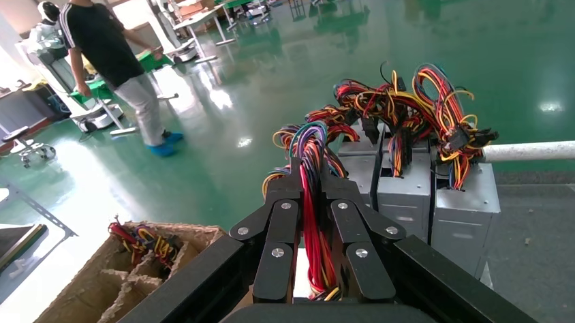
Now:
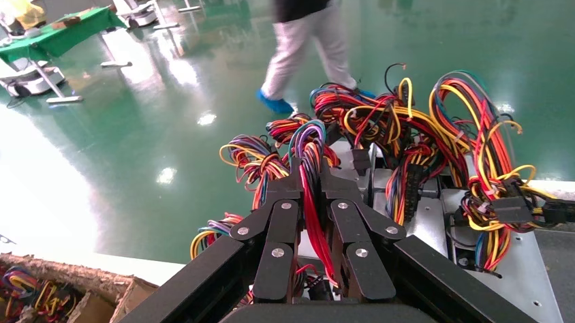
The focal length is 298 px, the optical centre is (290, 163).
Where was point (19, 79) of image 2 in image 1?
[88, 116]
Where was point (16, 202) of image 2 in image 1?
[91, 220]
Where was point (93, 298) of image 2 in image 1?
[190, 246]
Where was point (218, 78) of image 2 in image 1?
[255, 101]
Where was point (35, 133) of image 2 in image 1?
[101, 162]
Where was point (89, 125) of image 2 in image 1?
[145, 151]
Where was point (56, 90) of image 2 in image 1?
[118, 123]
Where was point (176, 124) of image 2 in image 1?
[219, 145]
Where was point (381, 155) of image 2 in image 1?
[388, 129]
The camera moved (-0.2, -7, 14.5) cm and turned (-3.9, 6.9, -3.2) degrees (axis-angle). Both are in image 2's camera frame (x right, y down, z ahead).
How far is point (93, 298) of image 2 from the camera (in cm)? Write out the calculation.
In image 1: (190, 246)
Lens distortion: small
Corrected for the turn = (190, 246) rotated by (3.9, -6.9, 3.2) degrees = (146, 221)
Shift in y = 221 − 298 = -77 px
Pixels from centre = 221 − 163 = 58 px
Depth = (focal length × move down − pixels from centre × move ahead) ÷ shift = (298 × (-7) − 58 × 14.5) ÷ (-77) = (-2086 − 841) ÷ (-77) = -2927 ÷ (-77) = 38.0 cm
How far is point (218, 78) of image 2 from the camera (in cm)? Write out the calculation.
In image 1: (255, 101)
Lens distortion: small
Corrected for the turn = (255, 101) rotated by (3.9, -6.9, 3.2) degrees = (221, 75)
Shift in x = 221 − 218 = 3 px, too small to triangulate
Depth ≈ 308.3 cm
